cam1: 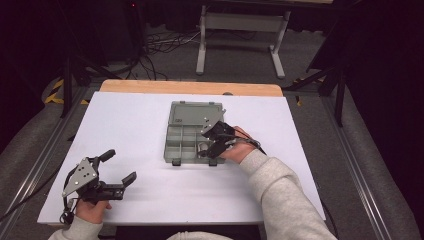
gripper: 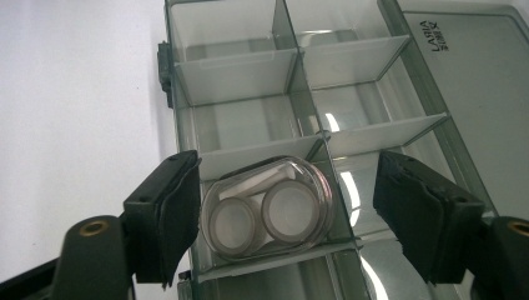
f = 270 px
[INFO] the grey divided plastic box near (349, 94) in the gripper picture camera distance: 18.0 centimeters
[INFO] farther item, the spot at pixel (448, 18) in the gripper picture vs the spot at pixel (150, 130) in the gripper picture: The spot at pixel (448, 18) in the gripper picture
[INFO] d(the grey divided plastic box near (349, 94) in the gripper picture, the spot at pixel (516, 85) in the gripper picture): 11.5 centimeters
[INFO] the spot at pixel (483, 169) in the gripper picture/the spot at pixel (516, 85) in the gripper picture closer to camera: The spot at pixel (483, 169) in the gripper picture
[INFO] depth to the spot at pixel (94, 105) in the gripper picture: 16.6 centimeters
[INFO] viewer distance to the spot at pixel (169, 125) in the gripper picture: 16.5 centimeters
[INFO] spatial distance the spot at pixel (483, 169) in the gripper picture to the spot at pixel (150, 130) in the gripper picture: 19.9 centimeters
